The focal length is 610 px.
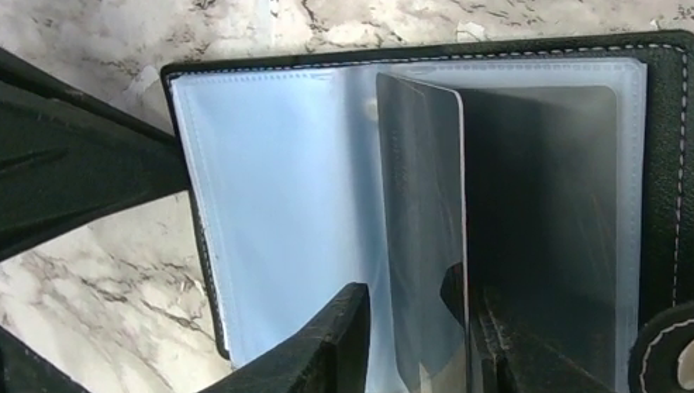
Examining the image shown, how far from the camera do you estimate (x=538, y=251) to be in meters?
0.139

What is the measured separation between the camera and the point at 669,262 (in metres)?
0.123

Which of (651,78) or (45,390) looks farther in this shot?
(45,390)

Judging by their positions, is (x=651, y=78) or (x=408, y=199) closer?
(x=651, y=78)

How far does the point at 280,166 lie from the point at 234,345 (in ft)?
0.224

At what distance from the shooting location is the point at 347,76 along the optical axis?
16.3 centimetres

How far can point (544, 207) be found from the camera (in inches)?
5.35

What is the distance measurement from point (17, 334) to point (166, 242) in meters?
0.155

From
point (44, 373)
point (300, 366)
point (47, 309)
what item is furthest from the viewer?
point (44, 373)

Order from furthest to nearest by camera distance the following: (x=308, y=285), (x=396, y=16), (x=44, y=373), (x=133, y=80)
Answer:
(x=44, y=373) → (x=133, y=80) → (x=308, y=285) → (x=396, y=16)

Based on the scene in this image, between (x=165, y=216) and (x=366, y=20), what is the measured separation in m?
0.116

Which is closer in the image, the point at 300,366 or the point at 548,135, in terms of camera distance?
the point at 300,366

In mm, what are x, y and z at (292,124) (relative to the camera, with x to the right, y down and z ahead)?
(-14, -20, 175)

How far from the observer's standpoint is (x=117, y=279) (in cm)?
26.8

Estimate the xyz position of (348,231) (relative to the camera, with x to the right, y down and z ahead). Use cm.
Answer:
(0.1, 1.0, 17.4)

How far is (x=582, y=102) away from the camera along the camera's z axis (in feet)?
0.414

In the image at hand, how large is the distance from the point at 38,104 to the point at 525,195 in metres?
0.135

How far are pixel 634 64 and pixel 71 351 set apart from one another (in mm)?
290

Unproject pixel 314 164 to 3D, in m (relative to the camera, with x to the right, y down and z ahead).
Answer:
(-0.008, -0.009, 0.174)

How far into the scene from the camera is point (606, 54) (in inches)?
4.81

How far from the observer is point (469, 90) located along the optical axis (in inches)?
5.54

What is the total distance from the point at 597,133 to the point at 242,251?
0.377ft

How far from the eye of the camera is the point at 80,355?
1.011 ft
